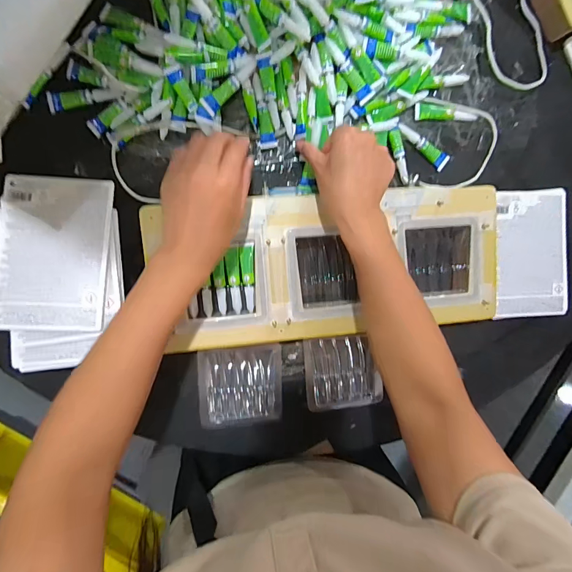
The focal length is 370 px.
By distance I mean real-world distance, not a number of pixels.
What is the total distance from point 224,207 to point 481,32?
1.358ft

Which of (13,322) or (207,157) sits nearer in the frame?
(207,157)

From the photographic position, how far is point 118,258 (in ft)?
1.37

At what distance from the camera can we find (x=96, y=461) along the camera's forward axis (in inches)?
11.62

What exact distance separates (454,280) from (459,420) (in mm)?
201

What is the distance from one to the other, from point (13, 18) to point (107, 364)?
10.47 inches

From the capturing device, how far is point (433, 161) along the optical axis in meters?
0.47

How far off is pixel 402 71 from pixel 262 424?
0.47 m

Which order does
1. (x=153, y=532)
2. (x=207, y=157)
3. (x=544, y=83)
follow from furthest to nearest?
1. (x=153, y=532)
2. (x=544, y=83)
3. (x=207, y=157)

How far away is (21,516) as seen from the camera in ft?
0.84

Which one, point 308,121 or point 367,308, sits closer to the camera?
point 367,308

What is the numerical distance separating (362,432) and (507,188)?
0.39 meters

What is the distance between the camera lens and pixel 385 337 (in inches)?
14.60

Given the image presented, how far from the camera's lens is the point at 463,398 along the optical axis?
348 millimetres

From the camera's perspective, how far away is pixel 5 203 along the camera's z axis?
403 millimetres

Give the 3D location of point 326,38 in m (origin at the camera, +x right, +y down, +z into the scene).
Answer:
(0.046, -0.280, 0.416)

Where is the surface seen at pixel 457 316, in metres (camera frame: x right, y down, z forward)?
(0.222, 0.040, 0.474)

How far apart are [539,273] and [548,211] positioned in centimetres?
8.5

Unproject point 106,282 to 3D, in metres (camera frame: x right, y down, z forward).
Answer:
(-0.197, -0.004, 0.404)

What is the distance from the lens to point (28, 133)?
0.41 metres

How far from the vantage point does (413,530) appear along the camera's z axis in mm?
271

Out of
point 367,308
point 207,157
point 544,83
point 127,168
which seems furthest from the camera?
point 544,83

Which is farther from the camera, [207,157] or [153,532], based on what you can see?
[153,532]
